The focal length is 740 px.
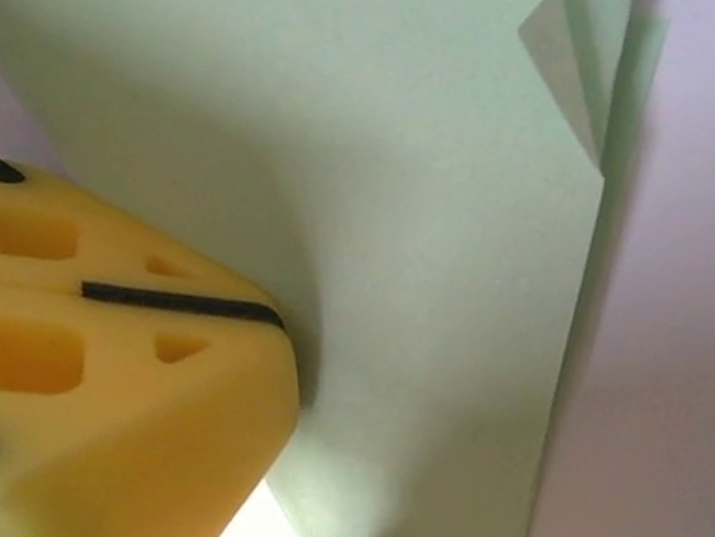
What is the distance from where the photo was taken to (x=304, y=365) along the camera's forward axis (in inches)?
3.44

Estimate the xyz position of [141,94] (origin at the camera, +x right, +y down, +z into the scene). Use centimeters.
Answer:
(-2.5, -2.0, 8.6)

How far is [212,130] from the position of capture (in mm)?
83

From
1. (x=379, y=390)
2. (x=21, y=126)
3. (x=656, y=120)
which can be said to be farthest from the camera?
(x=21, y=126)

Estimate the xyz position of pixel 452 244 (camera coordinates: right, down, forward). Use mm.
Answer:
(9, -2, 72)

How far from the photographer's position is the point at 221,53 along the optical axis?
0.260ft

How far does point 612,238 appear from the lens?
0.066 meters

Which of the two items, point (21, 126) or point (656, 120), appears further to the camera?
point (21, 126)

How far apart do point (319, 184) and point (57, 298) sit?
2.8 centimetres

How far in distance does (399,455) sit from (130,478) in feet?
0.105

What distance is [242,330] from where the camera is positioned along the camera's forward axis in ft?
0.254

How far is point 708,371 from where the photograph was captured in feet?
0.208

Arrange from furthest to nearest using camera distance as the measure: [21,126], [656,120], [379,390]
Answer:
[21,126]
[379,390]
[656,120]

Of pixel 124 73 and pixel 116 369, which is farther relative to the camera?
pixel 124 73

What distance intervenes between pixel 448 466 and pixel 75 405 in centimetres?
4.0

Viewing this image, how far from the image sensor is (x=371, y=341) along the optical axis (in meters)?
0.081

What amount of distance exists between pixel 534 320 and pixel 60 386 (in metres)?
0.046

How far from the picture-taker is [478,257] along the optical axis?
7.1cm

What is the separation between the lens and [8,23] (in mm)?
91

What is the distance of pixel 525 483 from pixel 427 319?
0.066 feet

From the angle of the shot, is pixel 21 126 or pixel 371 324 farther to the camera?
pixel 21 126

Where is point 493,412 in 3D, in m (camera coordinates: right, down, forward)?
(0.014, 0.015, 0.076)

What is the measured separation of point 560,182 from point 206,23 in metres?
0.040
